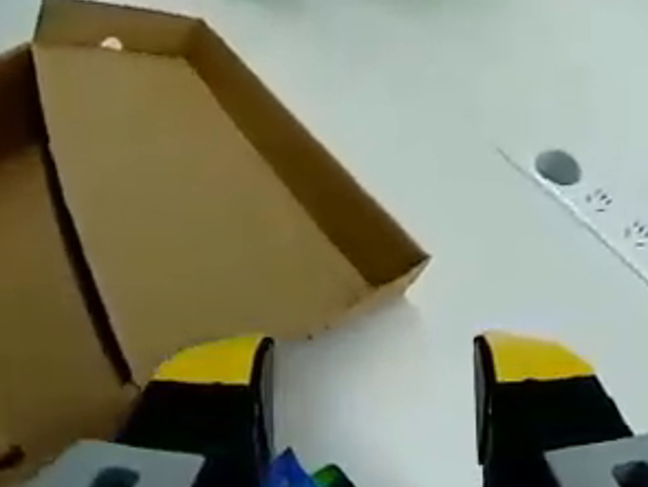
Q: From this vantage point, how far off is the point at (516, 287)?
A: 28.5 cm
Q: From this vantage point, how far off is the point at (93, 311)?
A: 27.3 cm
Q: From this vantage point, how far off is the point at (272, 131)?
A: 32.5 cm
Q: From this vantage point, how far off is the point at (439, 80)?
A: 40.8 cm
